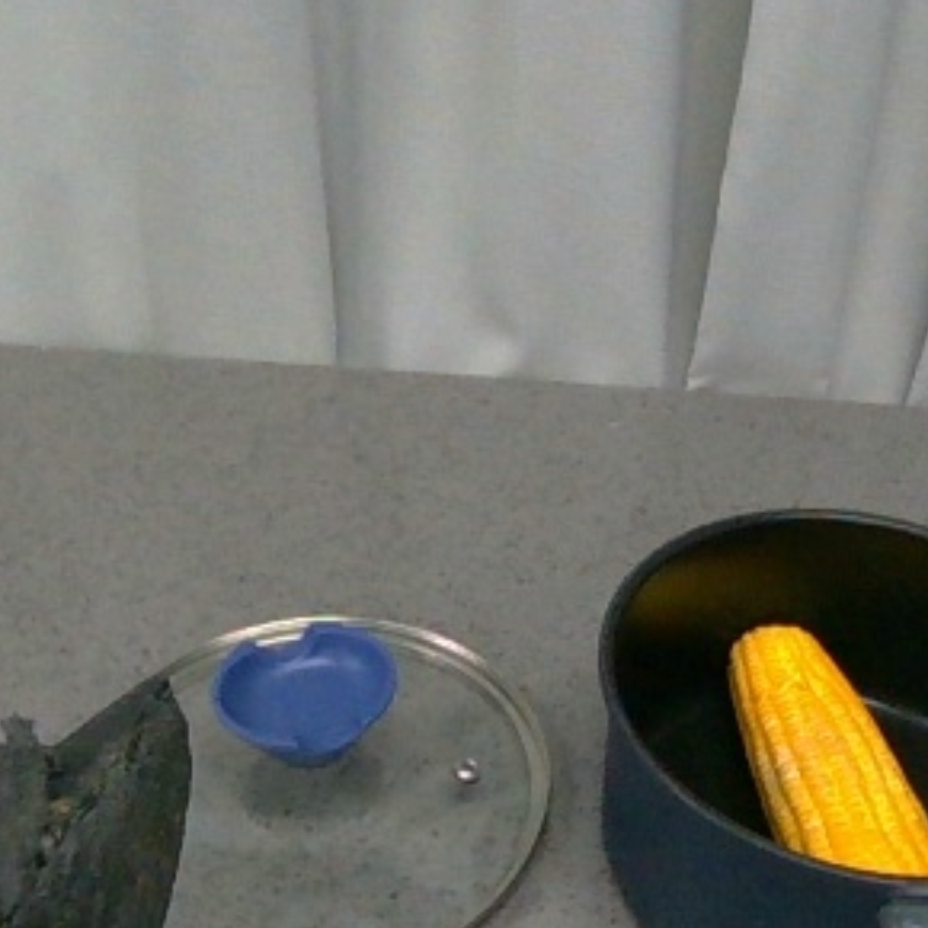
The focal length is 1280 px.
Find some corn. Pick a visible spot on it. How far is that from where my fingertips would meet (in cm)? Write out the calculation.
Where the fingertips would meet: pixel (723, 726), depth ≈ 10.2 cm
Corn: pixel (840, 801), depth ≈ 38.9 cm
Forward = object depth - fingertip depth = 38.9 - 10.2 = 28.7 cm
Right of the fingertips ≈ 6.5 cm
Down from the fingertips ≈ 7.5 cm
Distance = sqrt(forward^2 + right^2 + down^2) = sqrt(28.7^2 + 6.5^2 + 7.5^2) = 30.4 cm
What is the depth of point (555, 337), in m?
0.706
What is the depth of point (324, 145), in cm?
65.9
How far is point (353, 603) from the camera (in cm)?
55.2
